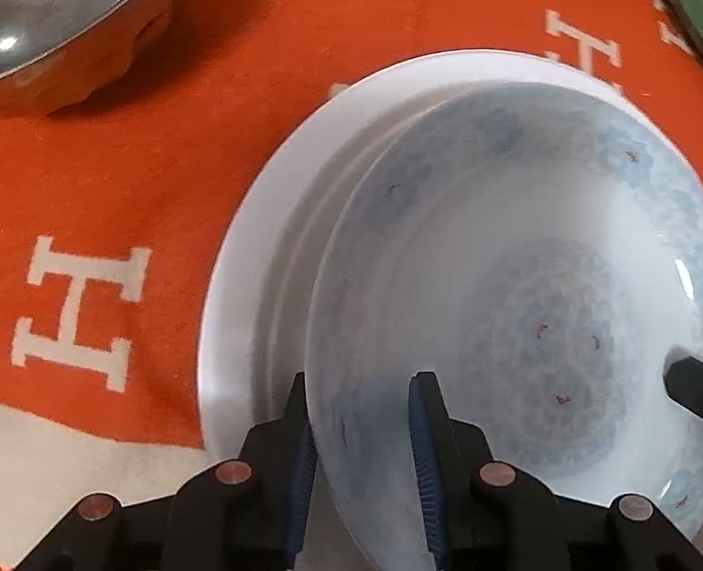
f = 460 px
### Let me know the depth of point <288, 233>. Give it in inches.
approx. 4.8 in

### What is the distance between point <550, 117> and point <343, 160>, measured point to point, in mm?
approx. 69 mm

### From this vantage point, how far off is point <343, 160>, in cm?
approx. 12.5 cm

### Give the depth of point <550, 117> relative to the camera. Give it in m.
approx. 0.130 m

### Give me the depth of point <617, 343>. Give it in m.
approx. 0.142 m

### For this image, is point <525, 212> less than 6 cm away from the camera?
no

